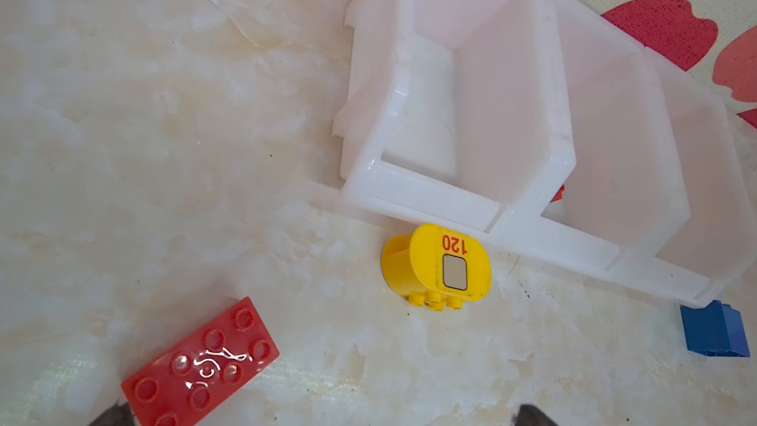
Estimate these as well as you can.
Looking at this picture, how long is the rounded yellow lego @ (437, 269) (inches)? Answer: 2.7 inches
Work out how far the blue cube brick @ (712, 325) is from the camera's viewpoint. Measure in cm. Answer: 35.9 centimetres
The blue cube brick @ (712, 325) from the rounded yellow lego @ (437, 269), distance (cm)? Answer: 32.5 centimetres
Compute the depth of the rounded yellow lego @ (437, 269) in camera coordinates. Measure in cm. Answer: 23.3 centimetres
